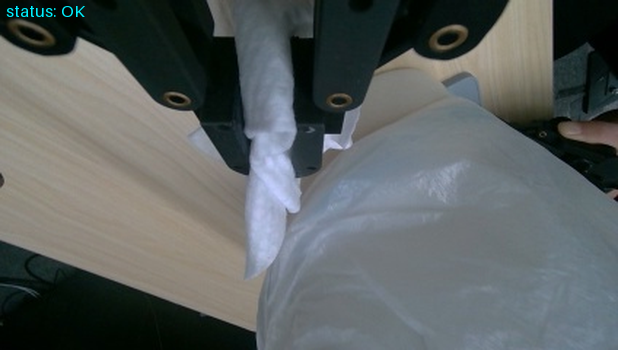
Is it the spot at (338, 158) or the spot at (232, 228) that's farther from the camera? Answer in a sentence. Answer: It's the spot at (232, 228).
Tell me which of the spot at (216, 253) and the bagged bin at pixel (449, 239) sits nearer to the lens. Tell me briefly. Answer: Closer: the bagged bin at pixel (449, 239)
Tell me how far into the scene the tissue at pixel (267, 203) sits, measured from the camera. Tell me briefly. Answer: Estimated at 11.4 centimeters.
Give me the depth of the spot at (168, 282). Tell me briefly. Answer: 47.2 centimeters, roughly.
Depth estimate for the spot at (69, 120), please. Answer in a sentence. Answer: I'd estimate 27.2 centimeters.
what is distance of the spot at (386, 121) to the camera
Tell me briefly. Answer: Estimated at 23.1 centimeters.
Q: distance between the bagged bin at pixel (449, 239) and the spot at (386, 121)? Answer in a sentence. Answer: The distance is about 10.9 centimeters.
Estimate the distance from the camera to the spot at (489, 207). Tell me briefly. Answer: Maybe 14.8 centimeters.
